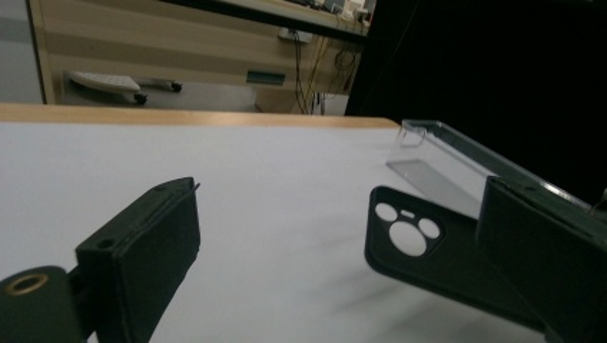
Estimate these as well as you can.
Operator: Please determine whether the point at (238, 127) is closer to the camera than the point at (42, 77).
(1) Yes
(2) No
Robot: 1
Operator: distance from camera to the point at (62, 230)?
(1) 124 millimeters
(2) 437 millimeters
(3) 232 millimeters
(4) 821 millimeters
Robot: 3
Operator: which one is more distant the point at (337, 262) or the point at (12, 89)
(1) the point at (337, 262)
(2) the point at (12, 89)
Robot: 2
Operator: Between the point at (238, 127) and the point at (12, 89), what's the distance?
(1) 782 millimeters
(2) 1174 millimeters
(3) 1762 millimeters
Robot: 2
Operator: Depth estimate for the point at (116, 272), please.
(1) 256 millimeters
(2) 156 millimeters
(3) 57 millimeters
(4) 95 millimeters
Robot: 3
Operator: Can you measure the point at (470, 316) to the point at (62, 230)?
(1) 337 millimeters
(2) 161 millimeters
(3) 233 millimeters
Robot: 1
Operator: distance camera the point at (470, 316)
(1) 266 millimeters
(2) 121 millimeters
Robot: 1
